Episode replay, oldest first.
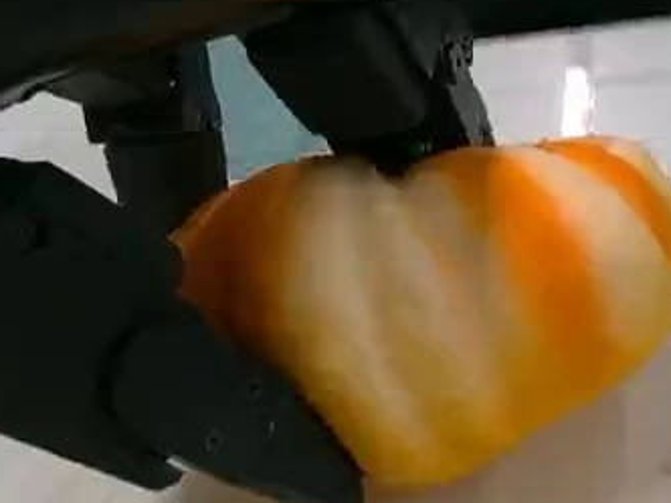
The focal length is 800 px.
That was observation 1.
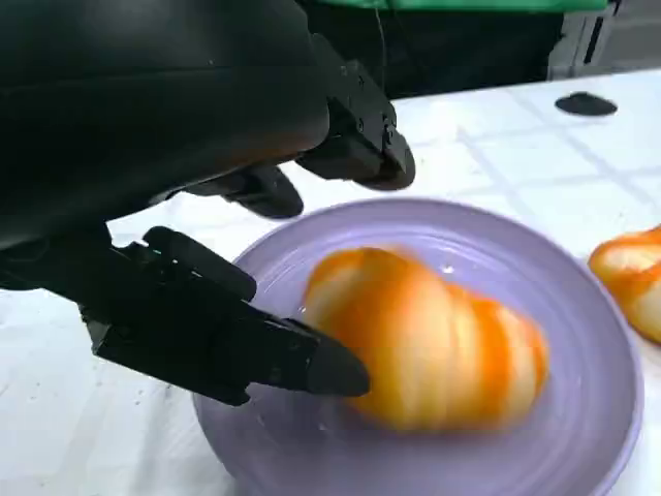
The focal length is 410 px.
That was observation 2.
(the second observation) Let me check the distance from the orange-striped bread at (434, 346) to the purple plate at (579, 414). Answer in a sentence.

They're about 7.4 centimeters apart.

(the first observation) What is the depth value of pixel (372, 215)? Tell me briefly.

Roughly 12.6 centimeters.

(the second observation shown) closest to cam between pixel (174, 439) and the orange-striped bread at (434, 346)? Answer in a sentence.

It's the orange-striped bread at (434, 346).

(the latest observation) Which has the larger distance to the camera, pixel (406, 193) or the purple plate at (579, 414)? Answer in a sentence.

It's pixel (406, 193).

